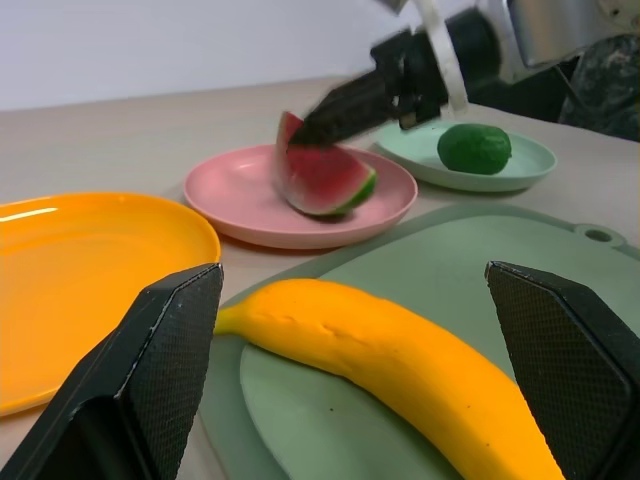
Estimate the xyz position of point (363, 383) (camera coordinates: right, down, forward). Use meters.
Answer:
(0.018, 0.059, 0.163)

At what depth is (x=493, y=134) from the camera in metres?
0.389

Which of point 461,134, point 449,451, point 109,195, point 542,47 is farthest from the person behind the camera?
point 461,134

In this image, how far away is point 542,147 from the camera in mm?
451

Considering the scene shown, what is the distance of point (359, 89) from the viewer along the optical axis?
25.1 cm

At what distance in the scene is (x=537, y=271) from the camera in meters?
0.085

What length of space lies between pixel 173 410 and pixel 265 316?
10.7 cm

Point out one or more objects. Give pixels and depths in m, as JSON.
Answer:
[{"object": "mint green plate", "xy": [520, 165], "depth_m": 0.450}, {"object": "small round green fruit", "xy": [475, 147], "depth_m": 0.387}, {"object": "red watermelon wedge", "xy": [320, 179], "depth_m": 0.307}]

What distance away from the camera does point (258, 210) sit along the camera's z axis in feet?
1.048

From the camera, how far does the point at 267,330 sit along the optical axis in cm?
17.6

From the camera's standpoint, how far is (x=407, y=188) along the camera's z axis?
0.335 m

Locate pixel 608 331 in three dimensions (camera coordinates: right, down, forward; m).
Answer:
(0.048, 0.015, 0.064)

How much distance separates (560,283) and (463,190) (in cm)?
32.7

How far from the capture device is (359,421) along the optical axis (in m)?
0.160

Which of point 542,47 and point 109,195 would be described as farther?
point 109,195

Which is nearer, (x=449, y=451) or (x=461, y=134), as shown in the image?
(x=449, y=451)

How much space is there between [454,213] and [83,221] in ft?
0.975

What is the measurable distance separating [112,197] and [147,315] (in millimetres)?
270
